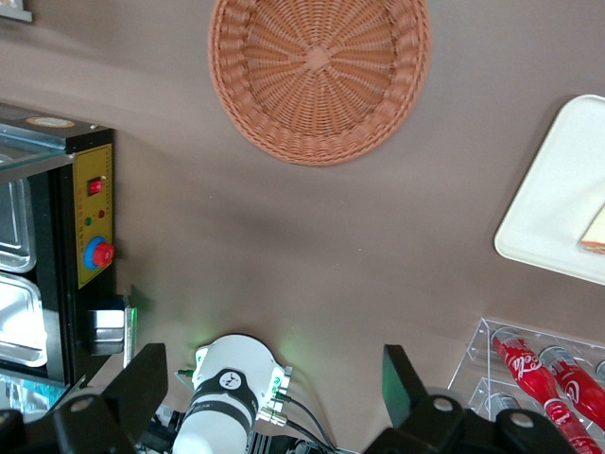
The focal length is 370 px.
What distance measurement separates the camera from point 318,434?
82.7cm

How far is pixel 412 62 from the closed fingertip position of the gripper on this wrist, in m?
0.456

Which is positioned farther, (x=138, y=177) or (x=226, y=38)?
(x=138, y=177)

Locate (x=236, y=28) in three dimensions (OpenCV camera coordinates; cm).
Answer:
(-9.5, -28.3, 50.8)

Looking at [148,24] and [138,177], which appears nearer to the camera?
[148,24]

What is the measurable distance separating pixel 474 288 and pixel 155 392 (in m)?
0.624

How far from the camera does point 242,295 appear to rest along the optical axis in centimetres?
70.3

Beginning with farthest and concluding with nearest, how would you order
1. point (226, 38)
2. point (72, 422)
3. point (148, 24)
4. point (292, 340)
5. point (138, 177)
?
point (292, 340), point (138, 177), point (148, 24), point (226, 38), point (72, 422)

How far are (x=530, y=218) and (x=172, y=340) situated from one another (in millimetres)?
708

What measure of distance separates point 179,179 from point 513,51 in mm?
542

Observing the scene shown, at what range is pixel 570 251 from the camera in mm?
600

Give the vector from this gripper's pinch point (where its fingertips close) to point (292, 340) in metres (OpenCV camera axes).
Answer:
(-0.013, 0.165, 0.568)

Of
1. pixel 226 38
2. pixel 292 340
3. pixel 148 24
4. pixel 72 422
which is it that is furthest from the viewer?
pixel 292 340

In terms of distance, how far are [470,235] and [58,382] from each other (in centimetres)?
76.6

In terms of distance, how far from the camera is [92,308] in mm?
655

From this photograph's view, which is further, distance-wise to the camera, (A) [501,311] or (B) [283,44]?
(A) [501,311]

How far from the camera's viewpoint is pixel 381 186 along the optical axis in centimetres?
59.5

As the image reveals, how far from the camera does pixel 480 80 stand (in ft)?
1.715

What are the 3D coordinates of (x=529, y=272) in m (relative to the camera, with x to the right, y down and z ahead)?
(0.386, 0.070, 0.626)

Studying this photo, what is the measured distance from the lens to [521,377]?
22.67 inches

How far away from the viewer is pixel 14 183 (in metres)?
0.532

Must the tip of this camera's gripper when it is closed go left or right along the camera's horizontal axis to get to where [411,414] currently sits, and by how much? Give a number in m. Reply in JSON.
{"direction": "right", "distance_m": 0.042}

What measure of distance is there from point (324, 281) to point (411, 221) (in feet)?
0.617

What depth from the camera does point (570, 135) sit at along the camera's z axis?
0.535 m

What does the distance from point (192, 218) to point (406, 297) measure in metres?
0.412

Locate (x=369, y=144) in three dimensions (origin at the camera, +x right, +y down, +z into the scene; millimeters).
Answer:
(92, -126, 525)

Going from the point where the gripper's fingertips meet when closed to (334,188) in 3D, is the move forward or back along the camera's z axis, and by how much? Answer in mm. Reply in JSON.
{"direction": "forward", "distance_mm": 441}
